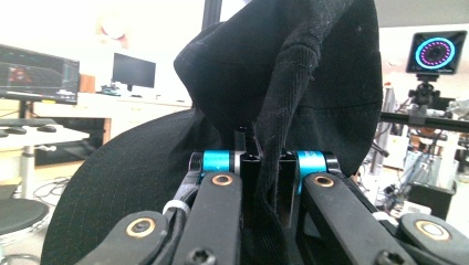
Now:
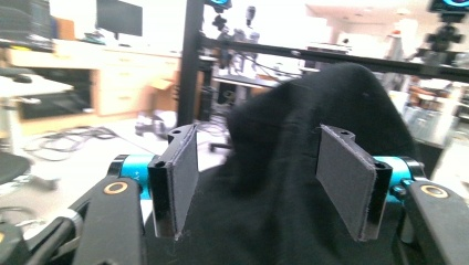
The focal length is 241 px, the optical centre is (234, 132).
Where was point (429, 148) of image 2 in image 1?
[435, 193]
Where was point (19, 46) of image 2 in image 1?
[47, 100]
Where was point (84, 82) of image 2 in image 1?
[98, 130]
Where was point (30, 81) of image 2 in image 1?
[54, 130]
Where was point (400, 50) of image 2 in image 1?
[393, 101]
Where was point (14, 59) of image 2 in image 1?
[36, 109]
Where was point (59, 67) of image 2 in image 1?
[76, 117]
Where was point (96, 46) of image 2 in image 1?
[112, 98]
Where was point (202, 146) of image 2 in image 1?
hidden
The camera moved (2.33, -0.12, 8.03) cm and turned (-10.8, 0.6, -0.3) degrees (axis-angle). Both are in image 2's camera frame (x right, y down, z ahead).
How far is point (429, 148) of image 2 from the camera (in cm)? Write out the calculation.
In image 1: (435, 193)
Lens distortion: small
With the camera's turn undone = (435, 193) rotated by (10.8, -0.6, 0.3) degrees = (425, 147)
Parallax in x = 425 - 429 = -4 px, too small to triangulate
Depth ≈ 258.3 cm
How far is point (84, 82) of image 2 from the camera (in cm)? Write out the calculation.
In image 1: (98, 130)
Lens distortion: small
With the camera's turn undone = (98, 130) rotated by (10.8, -0.6, 0.3) degrees = (92, 83)
Parallax in x = 92 - 84 = 8 px, too small to triangulate
Depth ≈ 247.0 cm
